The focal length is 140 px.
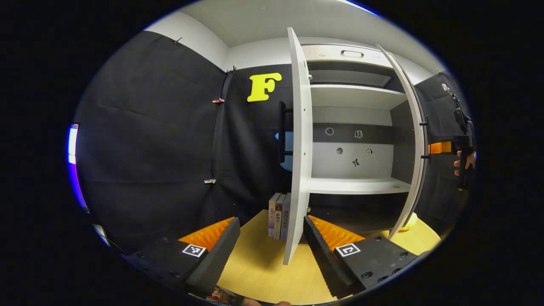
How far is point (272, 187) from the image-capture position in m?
0.996

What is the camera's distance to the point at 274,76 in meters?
0.961

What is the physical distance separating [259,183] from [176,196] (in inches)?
24.16

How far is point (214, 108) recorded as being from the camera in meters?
0.955

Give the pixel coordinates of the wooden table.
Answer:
[259,272]

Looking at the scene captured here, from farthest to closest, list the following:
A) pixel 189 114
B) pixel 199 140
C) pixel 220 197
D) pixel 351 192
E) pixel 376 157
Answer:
pixel 220 197 → pixel 199 140 → pixel 189 114 → pixel 376 157 → pixel 351 192

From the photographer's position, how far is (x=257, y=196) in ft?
3.360

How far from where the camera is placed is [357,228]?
404 mm

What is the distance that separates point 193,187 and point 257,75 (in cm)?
112.8

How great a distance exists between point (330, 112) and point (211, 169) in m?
0.928

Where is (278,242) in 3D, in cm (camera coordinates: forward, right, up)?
(55.9, 3.6, -50.8)

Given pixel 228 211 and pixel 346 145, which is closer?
pixel 346 145

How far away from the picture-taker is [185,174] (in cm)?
74.5

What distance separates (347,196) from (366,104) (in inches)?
22.68

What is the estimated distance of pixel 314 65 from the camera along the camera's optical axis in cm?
47.6

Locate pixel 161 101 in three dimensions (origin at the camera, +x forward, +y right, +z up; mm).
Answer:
(519, -618, 338)

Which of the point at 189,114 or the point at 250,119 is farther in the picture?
the point at 250,119

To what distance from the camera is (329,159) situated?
68.4 centimetres
